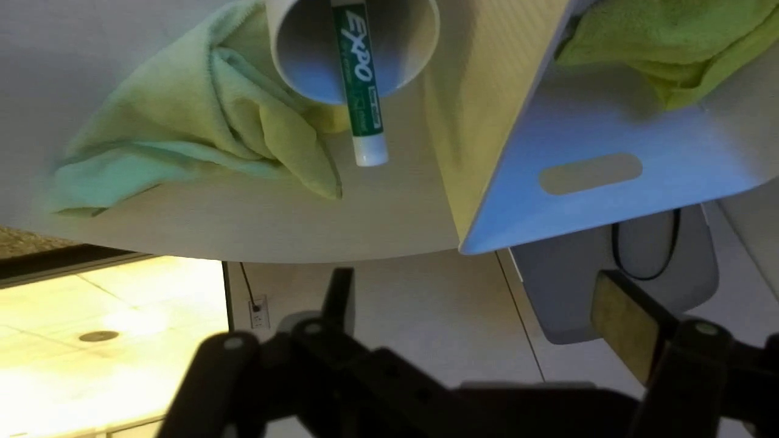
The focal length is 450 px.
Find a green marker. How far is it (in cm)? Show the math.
Pixel: (363, 86)
Endpoints: (344, 87), (375, 82)
Size in pixels = √((375 − 344)² + (87 − 82)²) = 31 px
Actual size ≈ 1.6 cm
Depth = focal length × actual size ÷ size in pixels = 450 × 1.6 ÷ 31 = 23.2 cm
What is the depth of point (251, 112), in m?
0.33
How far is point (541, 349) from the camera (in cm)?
163.1
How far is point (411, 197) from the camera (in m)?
0.64
